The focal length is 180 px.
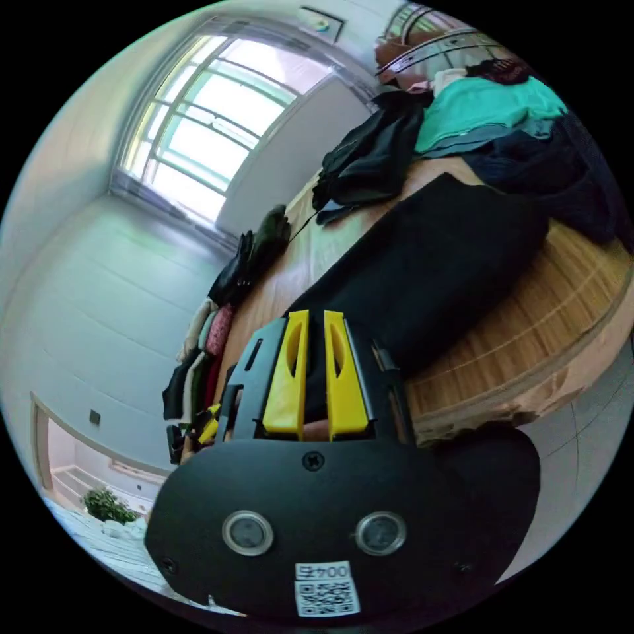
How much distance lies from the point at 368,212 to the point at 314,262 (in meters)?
0.216

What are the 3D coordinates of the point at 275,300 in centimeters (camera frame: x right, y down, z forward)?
(-15.7, -7.9, 67.6)

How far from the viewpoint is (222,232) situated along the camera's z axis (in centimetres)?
251.6

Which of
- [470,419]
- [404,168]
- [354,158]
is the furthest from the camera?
[354,158]

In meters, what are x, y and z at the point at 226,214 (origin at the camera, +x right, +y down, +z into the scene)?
(-1.372, -1.621, 2.320)

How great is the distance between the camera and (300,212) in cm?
100.9

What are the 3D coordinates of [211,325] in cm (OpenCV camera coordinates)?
(-72.0, 2.6, 112.6)

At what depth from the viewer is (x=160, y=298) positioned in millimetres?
1733

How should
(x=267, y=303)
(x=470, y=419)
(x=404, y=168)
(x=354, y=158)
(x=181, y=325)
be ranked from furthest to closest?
1. (x=181, y=325)
2. (x=267, y=303)
3. (x=354, y=158)
4. (x=404, y=168)
5. (x=470, y=419)

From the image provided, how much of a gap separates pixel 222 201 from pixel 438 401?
323.1 cm

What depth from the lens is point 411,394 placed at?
0.626ft

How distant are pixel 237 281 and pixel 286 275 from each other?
1.588 feet

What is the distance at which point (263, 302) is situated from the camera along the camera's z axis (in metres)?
0.797

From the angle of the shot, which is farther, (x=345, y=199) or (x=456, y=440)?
(x=345, y=199)

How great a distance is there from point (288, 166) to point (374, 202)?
2238 millimetres

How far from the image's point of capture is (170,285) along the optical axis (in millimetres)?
1892

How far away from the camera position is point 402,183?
0.372 m

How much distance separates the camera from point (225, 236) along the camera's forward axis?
2.527 m

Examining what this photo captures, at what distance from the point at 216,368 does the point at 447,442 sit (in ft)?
3.815

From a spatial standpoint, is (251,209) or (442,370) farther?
(251,209)

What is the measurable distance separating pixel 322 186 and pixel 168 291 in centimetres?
225.9

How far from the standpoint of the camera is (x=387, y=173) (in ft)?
1.217

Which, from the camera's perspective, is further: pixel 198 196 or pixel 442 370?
pixel 198 196
